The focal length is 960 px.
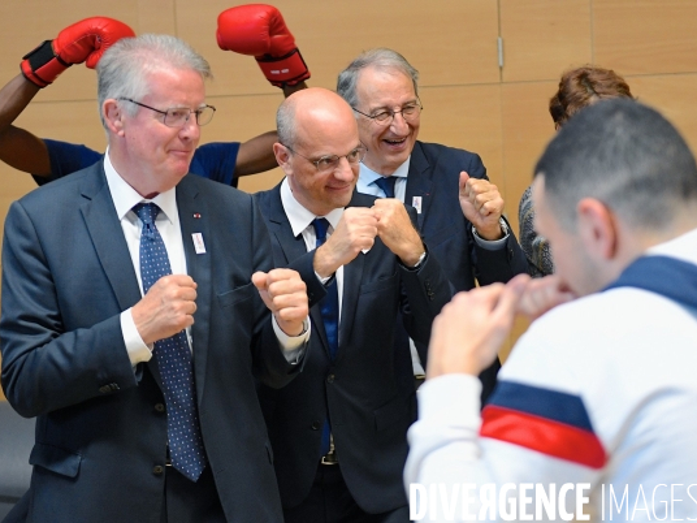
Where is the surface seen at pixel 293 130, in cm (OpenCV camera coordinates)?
(-15, -36, 261)

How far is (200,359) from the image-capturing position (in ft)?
6.94

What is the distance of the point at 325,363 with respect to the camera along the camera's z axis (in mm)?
2430

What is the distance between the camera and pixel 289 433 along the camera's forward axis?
2416mm

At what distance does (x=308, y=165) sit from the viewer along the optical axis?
255 centimetres

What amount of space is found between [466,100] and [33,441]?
2.39m

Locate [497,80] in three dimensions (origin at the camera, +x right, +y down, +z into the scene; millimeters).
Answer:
(683, -832, 4380)

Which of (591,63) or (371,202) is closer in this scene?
(371,202)

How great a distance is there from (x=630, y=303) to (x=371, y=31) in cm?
352

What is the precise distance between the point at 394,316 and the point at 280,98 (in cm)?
226

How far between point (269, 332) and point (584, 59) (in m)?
2.66

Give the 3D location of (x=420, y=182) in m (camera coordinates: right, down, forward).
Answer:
(0.22, -0.24, 2.96)

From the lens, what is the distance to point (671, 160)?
1.19 m

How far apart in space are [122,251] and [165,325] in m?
0.25

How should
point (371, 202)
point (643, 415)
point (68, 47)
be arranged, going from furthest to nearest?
point (68, 47) > point (371, 202) > point (643, 415)

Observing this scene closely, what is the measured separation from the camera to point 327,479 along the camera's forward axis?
2.44 metres

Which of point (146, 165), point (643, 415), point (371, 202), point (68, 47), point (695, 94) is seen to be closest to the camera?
point (643, 415)

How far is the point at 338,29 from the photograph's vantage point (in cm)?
447

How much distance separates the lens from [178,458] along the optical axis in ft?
6.80

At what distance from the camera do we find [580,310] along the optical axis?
1.14m

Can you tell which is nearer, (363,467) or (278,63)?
(363,467)

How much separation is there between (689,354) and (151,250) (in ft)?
4.42

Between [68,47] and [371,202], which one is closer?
[371,202]
